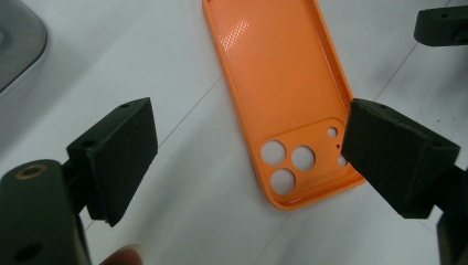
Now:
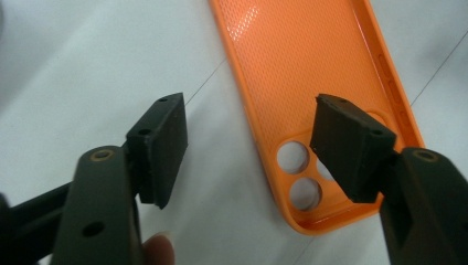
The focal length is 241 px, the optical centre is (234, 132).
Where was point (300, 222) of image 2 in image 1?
[280, 202]
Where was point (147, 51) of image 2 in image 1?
[161, 68]
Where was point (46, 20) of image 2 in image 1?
[83, 43]
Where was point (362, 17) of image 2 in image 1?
[326, 47]
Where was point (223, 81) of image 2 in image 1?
[220, 93]
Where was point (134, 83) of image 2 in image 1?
[150, 93]
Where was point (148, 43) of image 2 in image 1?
[162, 63]
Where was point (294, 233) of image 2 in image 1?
[274, 213]
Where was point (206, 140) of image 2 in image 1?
[206, 139]
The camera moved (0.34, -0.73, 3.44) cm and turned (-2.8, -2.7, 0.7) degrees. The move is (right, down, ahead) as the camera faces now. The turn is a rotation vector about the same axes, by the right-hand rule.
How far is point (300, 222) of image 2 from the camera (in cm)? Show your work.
Match in image 1: (280, 202)
Lens distortion: small
Corrected for the turn = (280, 202) rotated by (2.8, 2.7, -0.7) degrees = (292, 189)
Disparity in y = 189 - 222 = -33 px
Pixels from centre = 189 - 132 = 57 px
Depth = (focal length × move down - pixels from centre × move ahead) / disparity = (241 × (-0.73) - 57 × 3.44) / (-33) = (-175.93 - 196.08) / (-33) = -372.01 / (-33) = 11.3 cm
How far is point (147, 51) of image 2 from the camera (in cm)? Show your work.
Match in image 1: (161, 68)
Lens distortion: small
Corrected for the turn = (161, 68) rotated by (2.8, 2.7, -0.7) degrees = (171, 57)
Disparity in x = 171 - 147 = 24 px
Pixels from centre = 171 - 234 = -63 px
Depth = (focal length × move right - pixels from centre × move ahead) / disparity = (241 × 0.34 - (-63) × 3.44) / 24 = (81.94 - (-216.72)) / 24 = 298.66 / 24 = 12.4 cm
